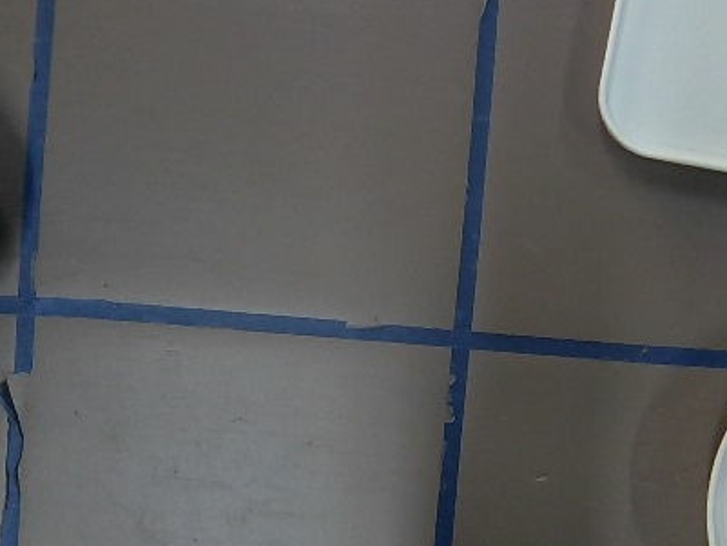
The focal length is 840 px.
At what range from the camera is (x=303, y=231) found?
0.467m

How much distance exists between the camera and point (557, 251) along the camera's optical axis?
18.16 inches

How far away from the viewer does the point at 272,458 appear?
46.2 cm

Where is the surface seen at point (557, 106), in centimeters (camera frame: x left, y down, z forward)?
(-10.6, -9.1, 46.5)

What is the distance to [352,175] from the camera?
467 mm

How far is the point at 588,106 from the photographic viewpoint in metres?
0.464

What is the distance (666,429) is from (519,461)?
8.3 cm

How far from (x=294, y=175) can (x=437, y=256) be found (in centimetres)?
9.0

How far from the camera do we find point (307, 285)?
18.34 inches

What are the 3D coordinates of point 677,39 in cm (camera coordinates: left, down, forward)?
(-17.0, -12.7, 46.1)

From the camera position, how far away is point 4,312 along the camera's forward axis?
0.472 m

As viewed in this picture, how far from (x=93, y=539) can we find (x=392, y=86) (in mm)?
300

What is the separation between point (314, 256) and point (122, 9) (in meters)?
0.170

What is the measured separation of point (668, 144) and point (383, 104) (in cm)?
15.7

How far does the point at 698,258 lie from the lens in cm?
45.8

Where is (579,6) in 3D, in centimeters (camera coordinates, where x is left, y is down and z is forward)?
(-11.8, -14.5, 46.6)

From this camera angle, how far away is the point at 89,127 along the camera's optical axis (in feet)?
1.555

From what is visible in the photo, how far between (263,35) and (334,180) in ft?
0.287
